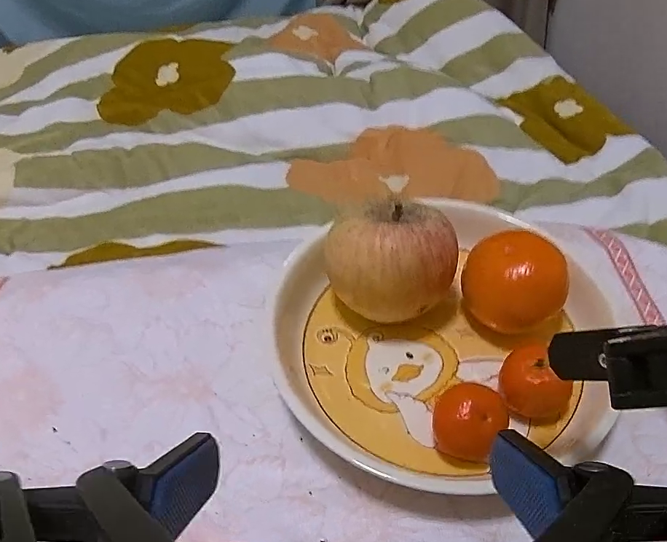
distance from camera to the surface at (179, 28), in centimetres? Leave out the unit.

113.0

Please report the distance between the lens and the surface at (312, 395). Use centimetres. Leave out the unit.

27.2

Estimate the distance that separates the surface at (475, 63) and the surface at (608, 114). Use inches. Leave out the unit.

11.2

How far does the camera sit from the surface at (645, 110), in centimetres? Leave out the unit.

101.4

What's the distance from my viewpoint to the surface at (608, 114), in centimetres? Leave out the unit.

80.8

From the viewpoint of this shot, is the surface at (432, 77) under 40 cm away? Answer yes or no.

No

